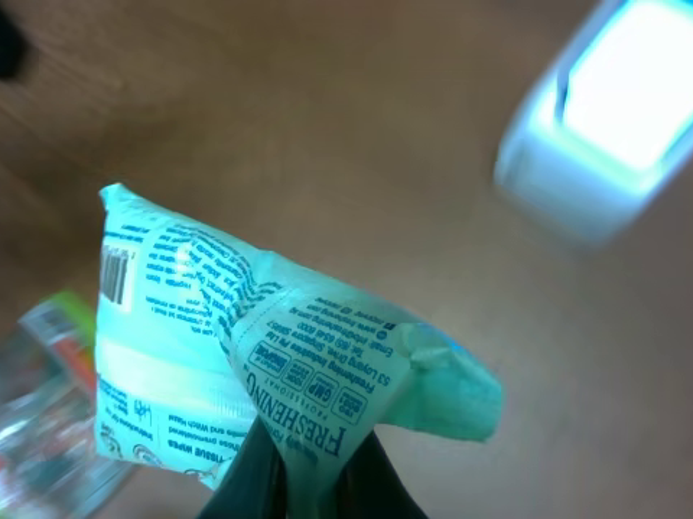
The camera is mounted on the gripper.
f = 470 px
Query: distance camera the spot at (136, 61)
Result: Close to 408 millimetres.
Query: Is the spot at (42, 248) less than 700 millimetres out from the lens?
Result: yes
Query: the camera and the spot at (51, 234) more than 230 millimetres apart?
Result: yes
Query: is the spot at (488, 346) nearer to camera compared to the spot at (42, 133)
Result: yes
Query: Length of the straight line joining the spot at (42, 248) and the spot at (136, 61)?
Result: Around 187 millimetres, point to point.
Query: What's the camera depth reading for the spot at (332, 32)?
Result: The depth is 403 millimetres.
